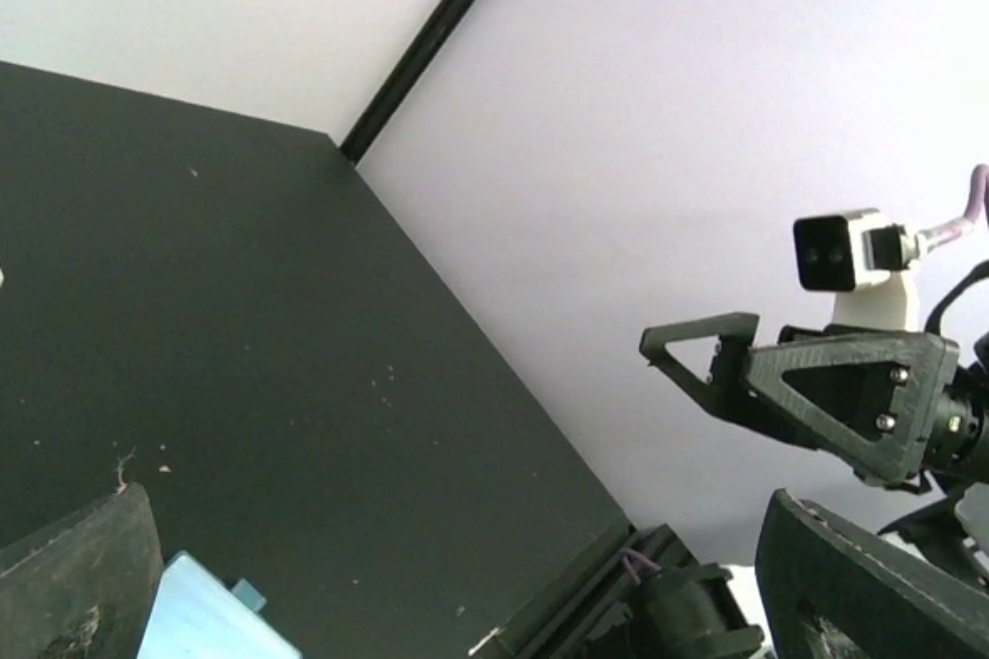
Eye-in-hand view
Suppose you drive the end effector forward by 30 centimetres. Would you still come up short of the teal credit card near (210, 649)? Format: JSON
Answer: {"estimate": false}
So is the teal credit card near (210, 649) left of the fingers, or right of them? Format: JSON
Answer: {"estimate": "left"}
